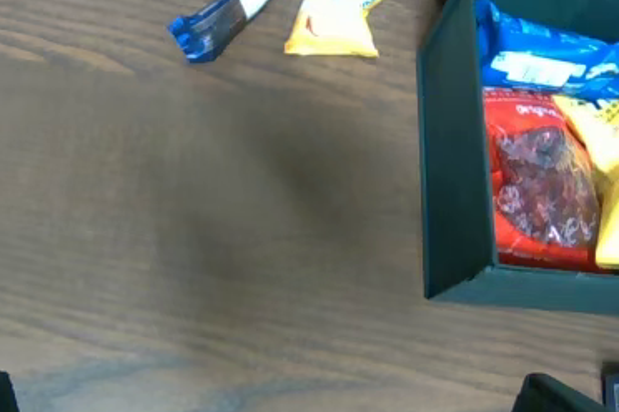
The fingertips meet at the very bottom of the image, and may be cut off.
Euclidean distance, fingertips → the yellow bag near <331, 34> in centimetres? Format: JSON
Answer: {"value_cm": 31.4}
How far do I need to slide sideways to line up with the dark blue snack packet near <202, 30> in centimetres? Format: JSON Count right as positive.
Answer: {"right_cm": -3.8}
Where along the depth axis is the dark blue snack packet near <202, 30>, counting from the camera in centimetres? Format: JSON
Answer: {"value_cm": 35.4}
